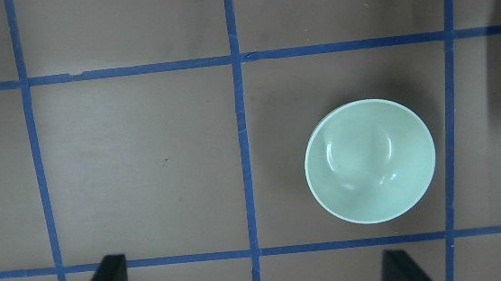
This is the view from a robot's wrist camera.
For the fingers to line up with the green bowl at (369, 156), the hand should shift 6 in to the right.
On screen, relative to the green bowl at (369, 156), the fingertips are lower.
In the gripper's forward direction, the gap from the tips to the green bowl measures 13 in.
